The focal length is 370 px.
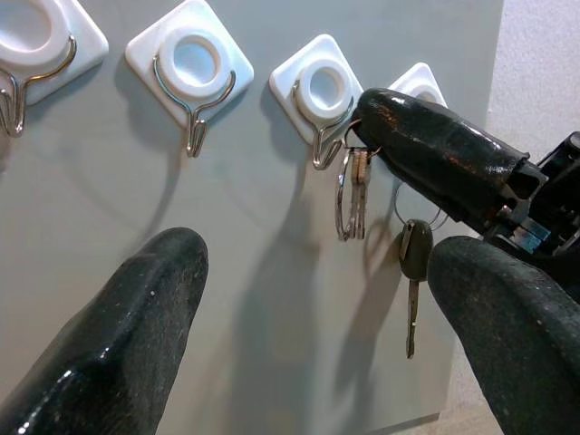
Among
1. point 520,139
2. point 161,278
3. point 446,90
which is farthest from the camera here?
point 520,139

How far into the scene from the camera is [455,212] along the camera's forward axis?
0.145 meters

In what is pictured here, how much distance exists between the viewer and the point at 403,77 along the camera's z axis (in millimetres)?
198

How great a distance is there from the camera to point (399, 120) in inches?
5.72

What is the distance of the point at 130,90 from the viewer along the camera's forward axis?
5.75 inches

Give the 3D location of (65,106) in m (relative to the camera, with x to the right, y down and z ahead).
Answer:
(-0.085, -0.041, 0.137)

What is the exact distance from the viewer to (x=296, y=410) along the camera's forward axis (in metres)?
0.204

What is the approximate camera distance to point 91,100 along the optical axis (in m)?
0.141

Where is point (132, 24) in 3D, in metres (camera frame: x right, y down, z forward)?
(-0.062, -0.074, 0.142)

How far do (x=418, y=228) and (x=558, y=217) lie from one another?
0.281 ft

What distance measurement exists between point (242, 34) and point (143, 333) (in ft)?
0.461

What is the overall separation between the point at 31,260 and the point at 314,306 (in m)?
0.130

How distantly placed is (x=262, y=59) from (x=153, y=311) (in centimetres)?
13.5

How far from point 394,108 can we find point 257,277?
0.100 m

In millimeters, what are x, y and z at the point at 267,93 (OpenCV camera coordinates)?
(-12, -57, 172)

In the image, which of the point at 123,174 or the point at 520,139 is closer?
the point at 123,174

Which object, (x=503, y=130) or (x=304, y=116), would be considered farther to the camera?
(x=503, y=130)

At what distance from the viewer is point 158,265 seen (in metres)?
0.074

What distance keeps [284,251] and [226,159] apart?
2.14 inches

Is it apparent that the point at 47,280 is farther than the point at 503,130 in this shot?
No

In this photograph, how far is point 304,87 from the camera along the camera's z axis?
0.172m

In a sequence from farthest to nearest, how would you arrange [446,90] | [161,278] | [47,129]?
[446,90] → [47,129] → [161,278]

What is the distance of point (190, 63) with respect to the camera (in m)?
0.149
